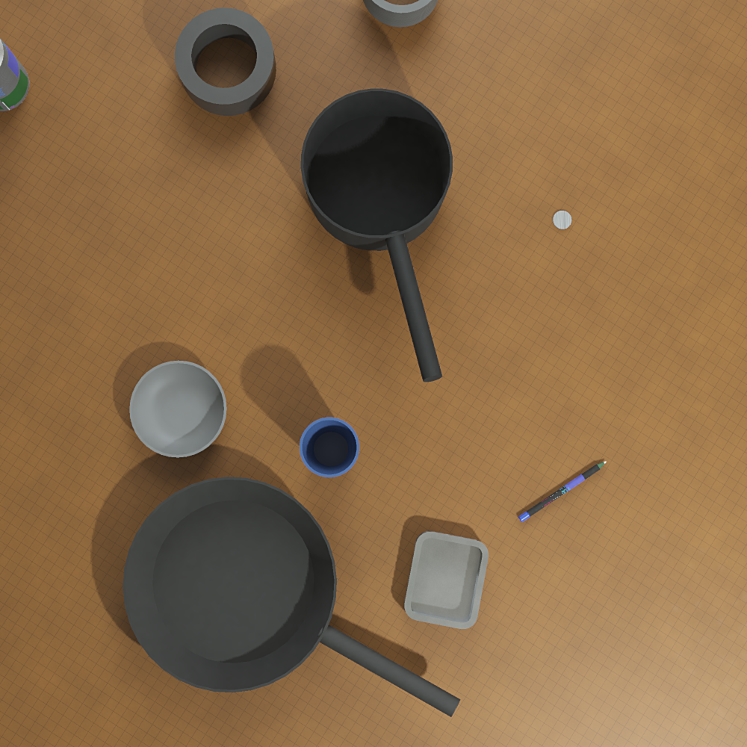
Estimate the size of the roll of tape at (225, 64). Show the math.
Physical size ≈ 12.3 cm
Endpoints: (213, 9), (237, 114)
Size in pixels = √((237 - 213)² + (114 - 9)²) = 108 px
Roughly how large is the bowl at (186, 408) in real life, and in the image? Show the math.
Physical size ≈ 11.1 cm
Endpoints: (129, 408), (225, 408)
Size in pixels = 225 - 129 = 96 px
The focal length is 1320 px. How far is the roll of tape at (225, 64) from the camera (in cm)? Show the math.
Distance from the camera = focal length · physical size / size in pixels = 1320 · 12.3 / 108 = 150.3 cm
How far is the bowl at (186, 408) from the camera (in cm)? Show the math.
Distance from the camera = focal length · physical size / size in pixels = 1320 · 11.1 / 96 = 152.6 cm
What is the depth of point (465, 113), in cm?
156.9
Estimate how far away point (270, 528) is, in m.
1.522
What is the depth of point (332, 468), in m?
1.502
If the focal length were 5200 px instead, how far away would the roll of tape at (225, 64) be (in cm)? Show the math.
Distance from the camera = focal length · physical size / size in pixels = 5200 · 12.3 / 108 = 592.2 cm
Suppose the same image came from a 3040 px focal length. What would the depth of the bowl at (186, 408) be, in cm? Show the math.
Distance from the camera = focal length · physical size / size in pixels = 3040 · 11.1 / 96 = 351.5 cm
